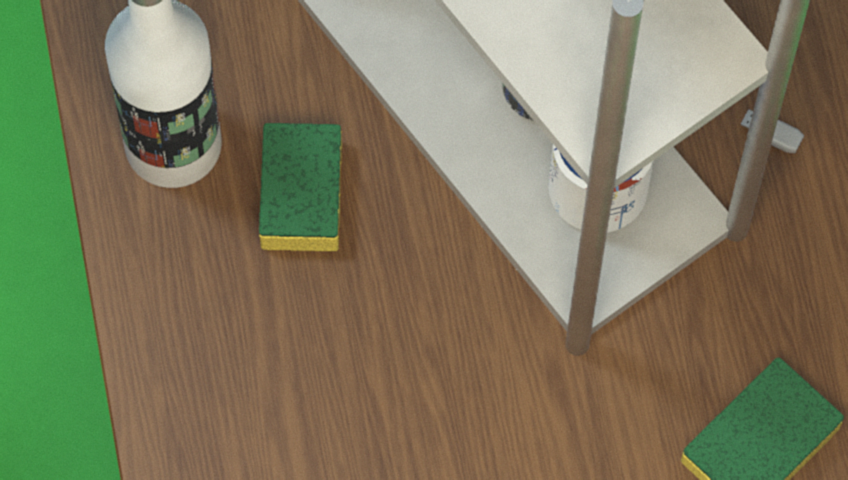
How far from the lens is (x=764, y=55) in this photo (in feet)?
7.619

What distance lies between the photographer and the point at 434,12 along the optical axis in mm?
2664

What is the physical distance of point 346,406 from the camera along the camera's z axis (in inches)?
100.86

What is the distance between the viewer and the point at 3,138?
354.4 centimetres

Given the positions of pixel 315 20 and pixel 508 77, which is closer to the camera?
pixel 508 77

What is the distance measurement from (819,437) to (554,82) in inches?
15.44

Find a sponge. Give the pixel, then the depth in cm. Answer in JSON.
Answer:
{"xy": [764, 430], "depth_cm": 252.8}

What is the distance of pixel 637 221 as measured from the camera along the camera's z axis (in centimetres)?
260.1

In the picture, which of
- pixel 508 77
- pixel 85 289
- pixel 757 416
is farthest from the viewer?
pixel 85 289

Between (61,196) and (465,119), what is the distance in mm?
982

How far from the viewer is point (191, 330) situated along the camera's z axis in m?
2.583

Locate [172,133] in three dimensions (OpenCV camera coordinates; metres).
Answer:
(-0.189, -0.080, 2.525)

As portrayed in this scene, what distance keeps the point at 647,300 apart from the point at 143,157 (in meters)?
0.403

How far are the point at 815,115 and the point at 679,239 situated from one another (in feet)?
0.517

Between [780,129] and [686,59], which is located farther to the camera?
[780,129]

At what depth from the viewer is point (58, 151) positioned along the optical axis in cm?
353.9

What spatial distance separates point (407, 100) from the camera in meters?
2.637

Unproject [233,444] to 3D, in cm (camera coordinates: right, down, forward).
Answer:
(-14.4, 15.5, 255.0)
